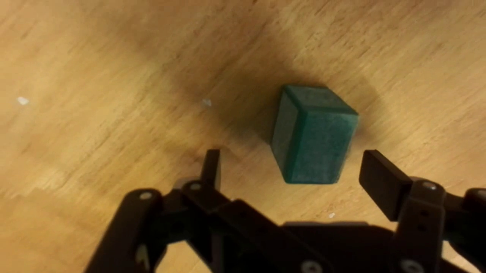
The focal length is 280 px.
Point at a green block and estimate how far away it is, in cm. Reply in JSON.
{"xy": [322, 147], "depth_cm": 13.0}
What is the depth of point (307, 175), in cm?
13.6
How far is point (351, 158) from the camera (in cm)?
18.3
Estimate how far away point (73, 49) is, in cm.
12.8
